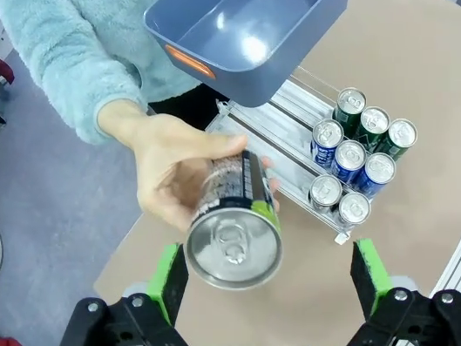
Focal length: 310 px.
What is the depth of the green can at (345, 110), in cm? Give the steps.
Real span ≈ 4.3 cm
Endpoints: (336, 107), (359, 115)
Span in the image = √((359 − 336)² + (115 − 107)²) = 24 px
Distance = focal length × real span ÷ span in the image = 310 × 4.3 ÷ 24 = 55.5 cm
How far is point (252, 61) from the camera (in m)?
0.437
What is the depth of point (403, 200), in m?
0.603
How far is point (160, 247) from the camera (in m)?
0.619
